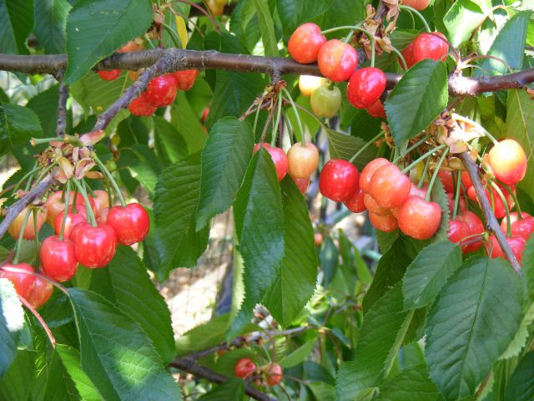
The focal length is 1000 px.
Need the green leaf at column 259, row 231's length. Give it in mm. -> 89
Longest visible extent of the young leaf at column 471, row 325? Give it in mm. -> 62
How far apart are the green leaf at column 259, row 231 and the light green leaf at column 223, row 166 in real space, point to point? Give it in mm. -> 39
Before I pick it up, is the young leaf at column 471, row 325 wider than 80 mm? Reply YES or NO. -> NO
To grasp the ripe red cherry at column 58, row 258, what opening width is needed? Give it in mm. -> 17
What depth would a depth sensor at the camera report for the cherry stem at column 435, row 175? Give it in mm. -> 490
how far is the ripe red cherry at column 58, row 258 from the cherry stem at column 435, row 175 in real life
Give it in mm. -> 188
